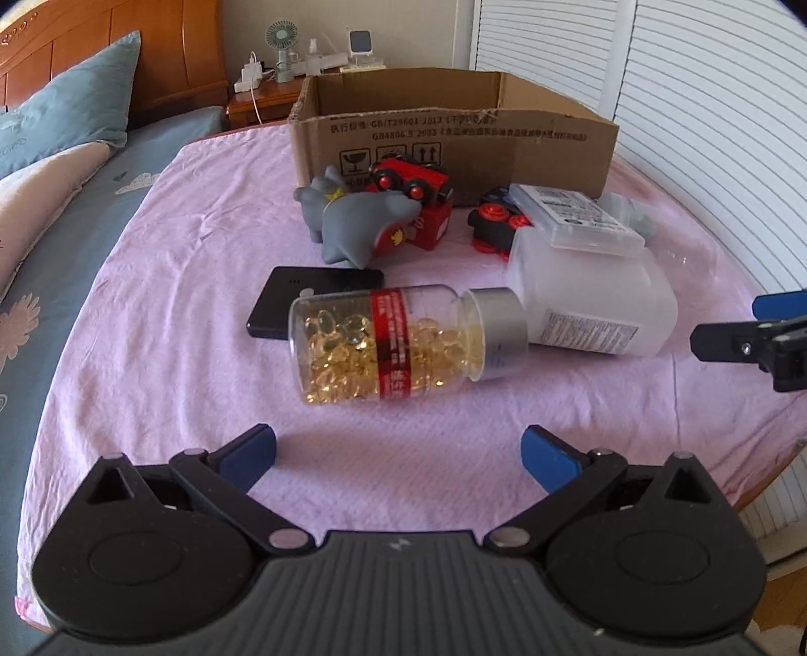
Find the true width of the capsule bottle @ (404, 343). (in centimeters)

Maybe 4.2 centimeters.

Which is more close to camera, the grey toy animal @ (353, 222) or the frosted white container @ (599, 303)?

The frosted white container is nearer.

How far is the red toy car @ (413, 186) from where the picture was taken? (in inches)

The red toy car @ (413, 186) sits about 8.2 inches away.

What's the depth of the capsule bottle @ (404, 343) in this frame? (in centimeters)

Estimated at 13.5 centimeters.

